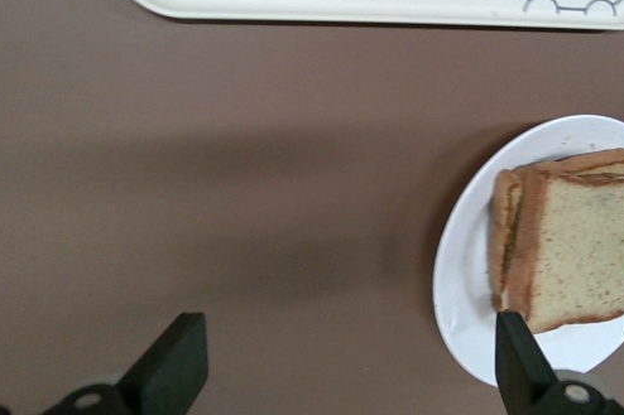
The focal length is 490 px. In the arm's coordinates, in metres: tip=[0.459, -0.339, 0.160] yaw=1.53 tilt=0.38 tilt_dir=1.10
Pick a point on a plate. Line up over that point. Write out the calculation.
Plate: pixel (466, 271)
Where the gripper would land: (278, 177)
Error right in the picture ≈ 0.132 m
Error up in the picture ≈ -0.087 m
Picture right, in the arm's axes = (cos(yaw), sin(yaw)) = (cos(1.53), sin(1.53)) = (0.041, 0.999)
Picture up, in the arm's axes = (-sin(yaw), cos(yaw)) = (-0.999, 0.041)
Move = error right × picture right + error up × picture up = 0.132 × (0.041, 0.999) + (-0.087) × (-0.999, 0.041) = (0.092, 0.128) m
Goal = tip + move = (0.459, -0.339) + (0.092, 0.128) = (0.551, -0.211) m
Length of the move = √(0.092² + 0.128²) = 0.158 m
Lined up before the move (within 0.02 m)? 0.158 ≥ 0.02, so no
